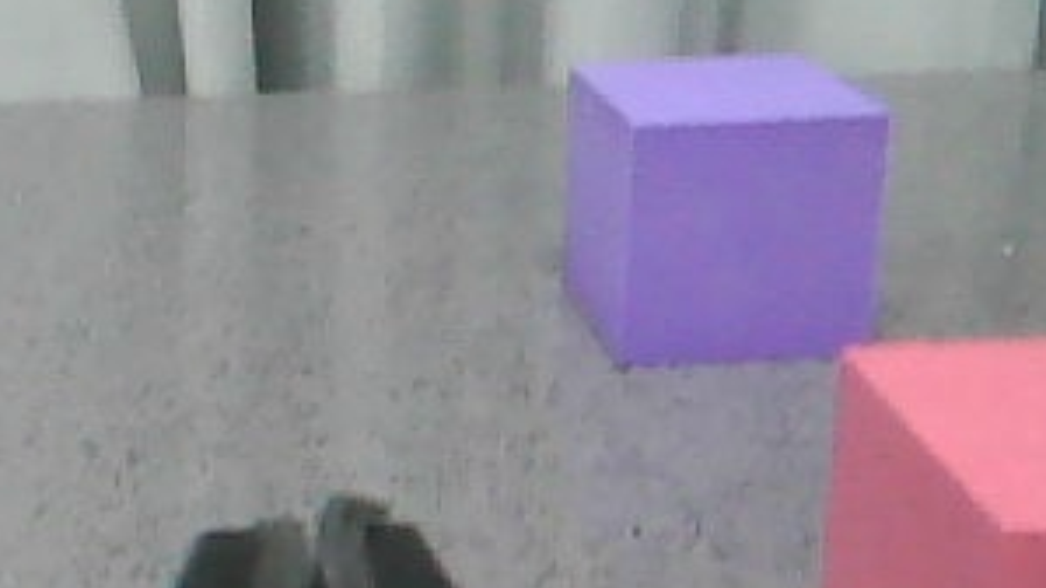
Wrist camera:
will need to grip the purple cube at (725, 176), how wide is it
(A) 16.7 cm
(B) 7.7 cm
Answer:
(B) 7.7 cm
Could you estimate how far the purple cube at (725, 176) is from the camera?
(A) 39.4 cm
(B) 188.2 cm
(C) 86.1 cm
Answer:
(A) 39.4 cm
